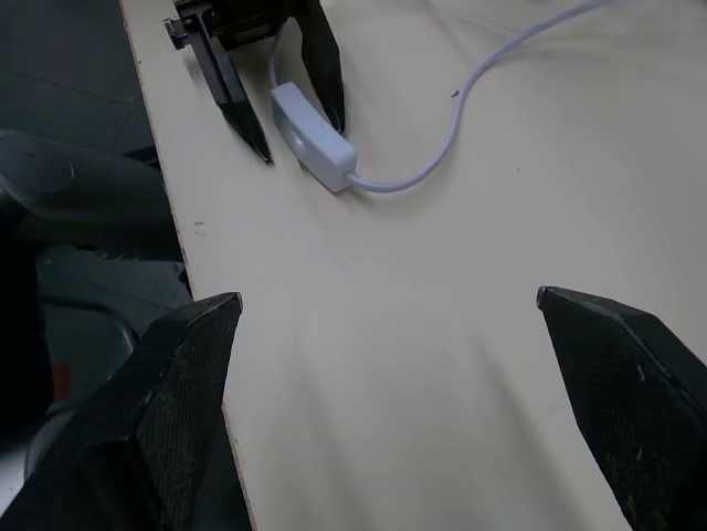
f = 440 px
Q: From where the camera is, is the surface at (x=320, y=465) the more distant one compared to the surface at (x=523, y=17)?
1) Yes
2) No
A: 2
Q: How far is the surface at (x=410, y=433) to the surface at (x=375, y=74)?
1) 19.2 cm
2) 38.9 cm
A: 1
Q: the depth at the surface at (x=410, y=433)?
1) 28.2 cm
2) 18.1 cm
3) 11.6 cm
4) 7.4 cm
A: 2
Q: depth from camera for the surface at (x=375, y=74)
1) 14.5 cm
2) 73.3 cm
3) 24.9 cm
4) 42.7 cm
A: 3
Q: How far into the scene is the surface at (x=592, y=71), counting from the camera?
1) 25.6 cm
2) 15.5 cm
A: 1
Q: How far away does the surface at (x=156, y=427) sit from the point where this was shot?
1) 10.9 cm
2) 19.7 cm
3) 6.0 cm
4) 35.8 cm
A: 3
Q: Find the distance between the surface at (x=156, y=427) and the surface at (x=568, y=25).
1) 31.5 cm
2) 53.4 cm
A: 1
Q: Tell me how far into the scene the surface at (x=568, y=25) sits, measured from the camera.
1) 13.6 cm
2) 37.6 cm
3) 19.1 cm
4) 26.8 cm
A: 4
